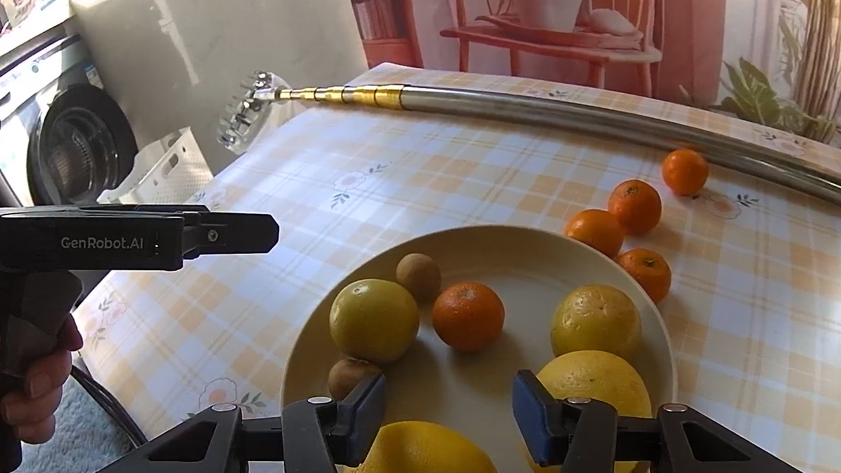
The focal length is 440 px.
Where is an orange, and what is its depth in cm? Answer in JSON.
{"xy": [468, 313], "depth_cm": 22.0}
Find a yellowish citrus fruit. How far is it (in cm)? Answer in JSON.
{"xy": [605, 376], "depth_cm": 15.6}
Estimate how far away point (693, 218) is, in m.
0.29
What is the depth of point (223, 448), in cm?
6.9
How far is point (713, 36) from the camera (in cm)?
55.4
